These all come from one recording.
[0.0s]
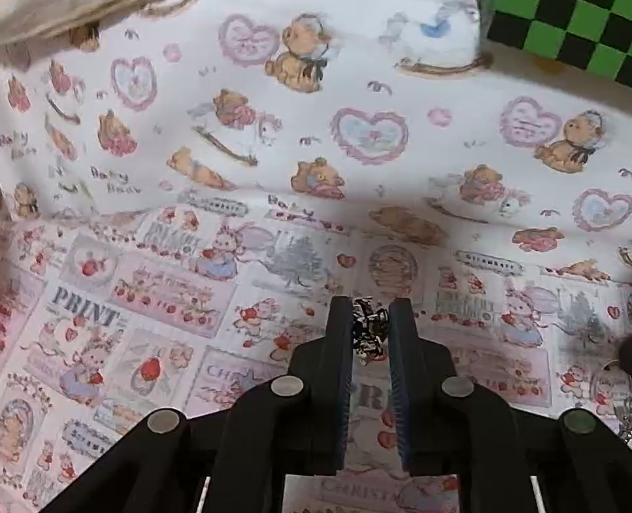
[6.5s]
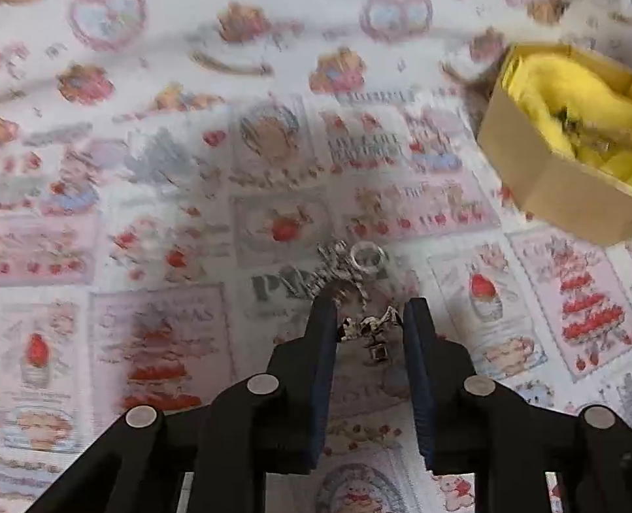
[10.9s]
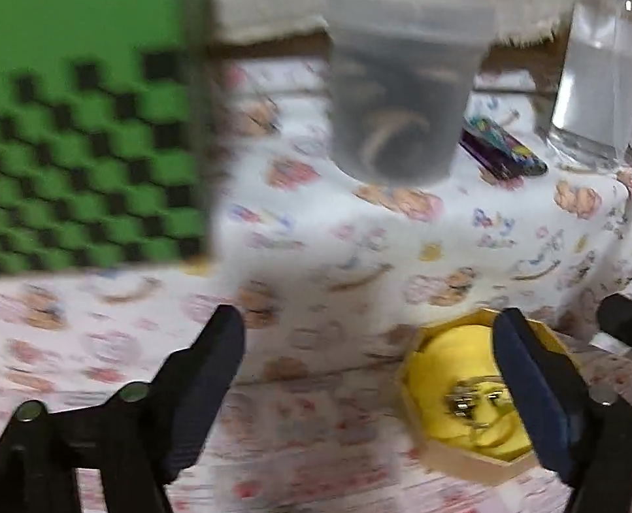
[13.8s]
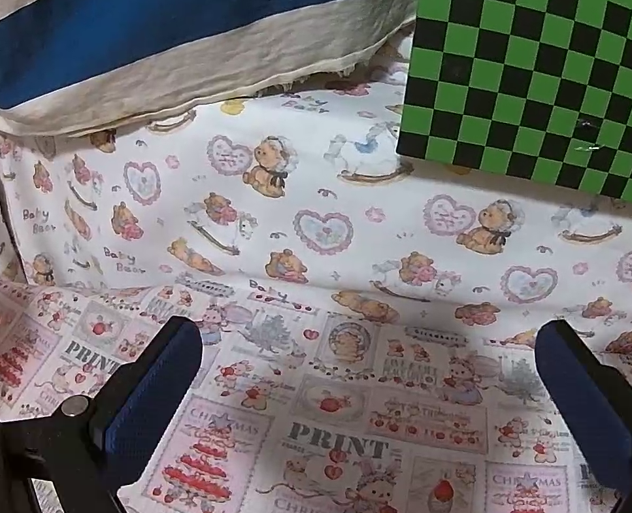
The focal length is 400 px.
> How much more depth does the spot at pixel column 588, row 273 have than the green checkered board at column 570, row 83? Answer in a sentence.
How much farther the spot at pixel column 588, row 273 is than the green checkered board at column 570, row 83 from the camera: 7.6 cm.
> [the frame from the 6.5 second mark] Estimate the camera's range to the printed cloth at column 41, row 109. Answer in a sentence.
The camera is separated from the printed cloth at column 41, row 109 by 16.5 cm.
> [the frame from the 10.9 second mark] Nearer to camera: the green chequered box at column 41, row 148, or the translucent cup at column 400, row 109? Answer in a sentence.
Between the green chequered box at column 41, row 148 and the translucent cup at column 400, row 109, the one more in the foreground is the green chequered box.
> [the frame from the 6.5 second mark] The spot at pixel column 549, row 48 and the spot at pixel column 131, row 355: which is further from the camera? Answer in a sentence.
Of the spot at pixel column 549, row 48 and the spot at pixel column 131, row 355, the camera is farther from the spot at pixel column 549, row 48.
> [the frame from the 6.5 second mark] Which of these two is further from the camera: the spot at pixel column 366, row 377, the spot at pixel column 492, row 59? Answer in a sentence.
Between the spot at pixel column 366, row 377 and the spot at pixel column 492, row 59, the one lying at greater depth is the spot at pixel column 492, row 59.
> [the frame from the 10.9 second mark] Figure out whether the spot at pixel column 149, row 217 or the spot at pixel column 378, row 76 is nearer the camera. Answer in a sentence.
Measured from the camera, the closer of the spot at pixel column 378, row 76 and the spot at pixel column 149, row 217 is the spot at pixel column 149, row 217.
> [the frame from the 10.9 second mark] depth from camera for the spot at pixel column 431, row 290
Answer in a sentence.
From the lens, the spot at pixel column 431, row 290 is about 25.5 cm away.
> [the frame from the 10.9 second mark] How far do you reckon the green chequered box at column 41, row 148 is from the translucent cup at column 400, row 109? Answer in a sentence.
The translucent cup at column 400, row 109 lies at a distance from the green chequered box at column 41, row 148 of about 16.8 cm.
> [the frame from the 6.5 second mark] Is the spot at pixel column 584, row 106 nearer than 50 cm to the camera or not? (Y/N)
Y.
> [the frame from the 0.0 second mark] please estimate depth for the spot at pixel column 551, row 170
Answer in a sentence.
From the lens, the spot at pixel column 551, row 170 is about 16.6 cm away.
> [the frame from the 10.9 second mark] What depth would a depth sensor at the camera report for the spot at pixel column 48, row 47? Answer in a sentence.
Looking through the camera, the spot at pixel column 48, row 47 is about 10.0 cm away.
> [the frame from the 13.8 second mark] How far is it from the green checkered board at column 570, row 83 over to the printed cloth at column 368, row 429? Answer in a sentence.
Between the green checkered board at column 570, row 83 and the printed cloth at column 368, row 429, the distance is 20.4 cm.
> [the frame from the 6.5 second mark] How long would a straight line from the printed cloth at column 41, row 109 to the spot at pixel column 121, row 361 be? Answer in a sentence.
The segment joining the printed cloth at column 41, row 109 and the spot at pixel column 121, row 361 has a length of 13.9 cm.
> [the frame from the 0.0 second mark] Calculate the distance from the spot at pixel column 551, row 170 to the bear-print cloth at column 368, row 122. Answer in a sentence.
Between the spot at pixel column 551, row 170 and the bear-print cloth at column 368, row 122, the distance is 9.3 cm.
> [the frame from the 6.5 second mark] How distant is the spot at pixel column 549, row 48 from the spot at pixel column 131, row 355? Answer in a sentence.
The distance from the spot at pixel column 131, row 355 to the spot at pixel column 549, row 48 is 26.4 cm.
